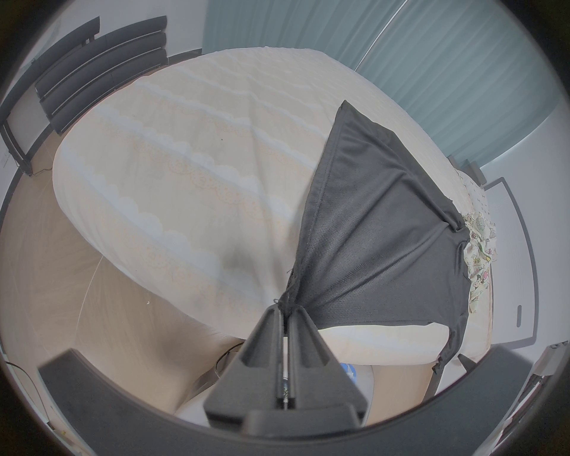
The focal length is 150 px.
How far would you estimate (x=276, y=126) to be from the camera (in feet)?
0.615

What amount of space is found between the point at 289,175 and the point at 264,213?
0.189 feet

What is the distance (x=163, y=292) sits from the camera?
105 mm

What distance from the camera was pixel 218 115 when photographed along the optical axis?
16.3 cm

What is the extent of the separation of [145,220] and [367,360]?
0.279 m

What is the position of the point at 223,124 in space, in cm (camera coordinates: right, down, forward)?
(-7.3, -12.6, 15.9)

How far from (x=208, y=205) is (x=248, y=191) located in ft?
0.123

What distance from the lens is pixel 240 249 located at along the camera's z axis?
0.397 ft

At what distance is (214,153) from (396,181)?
10.77 inches

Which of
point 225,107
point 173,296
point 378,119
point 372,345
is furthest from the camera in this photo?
point 378,119

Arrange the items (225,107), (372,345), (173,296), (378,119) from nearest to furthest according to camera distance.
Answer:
(173,296), (372,345), (225,107), (378,119)

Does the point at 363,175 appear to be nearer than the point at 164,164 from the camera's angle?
No

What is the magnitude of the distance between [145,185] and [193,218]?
0.059 m

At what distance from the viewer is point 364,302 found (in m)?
0.139

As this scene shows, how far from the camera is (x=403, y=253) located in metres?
0.172

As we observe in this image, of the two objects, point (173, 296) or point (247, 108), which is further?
point (247, 108)

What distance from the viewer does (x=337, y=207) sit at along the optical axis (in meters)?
0.162

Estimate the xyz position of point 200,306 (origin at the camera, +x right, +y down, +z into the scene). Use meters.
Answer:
(-0.069, 0.066, 0.110)

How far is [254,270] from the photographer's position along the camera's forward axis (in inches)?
4.73

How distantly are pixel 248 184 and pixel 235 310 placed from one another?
0.363ft

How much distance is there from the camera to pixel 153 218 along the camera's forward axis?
104 mm

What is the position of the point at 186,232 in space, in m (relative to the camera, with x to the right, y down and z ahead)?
(-0.078, 0.004, 0.111)

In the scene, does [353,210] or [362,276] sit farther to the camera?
[353,210]
